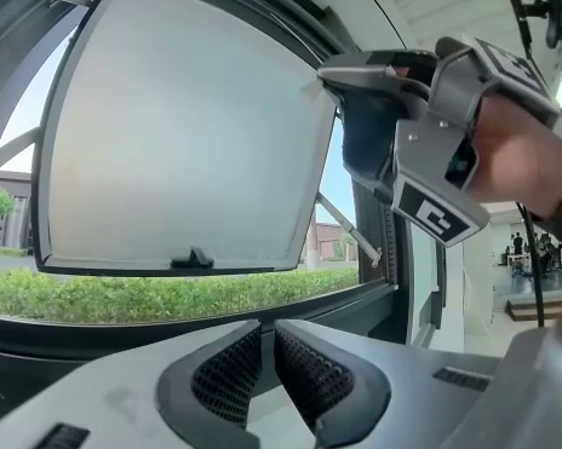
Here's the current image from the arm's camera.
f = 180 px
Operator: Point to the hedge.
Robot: column 165, row 287
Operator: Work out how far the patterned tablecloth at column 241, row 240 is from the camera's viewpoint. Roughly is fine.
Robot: I don't see the patterned tablecloth anywhere in the frame.
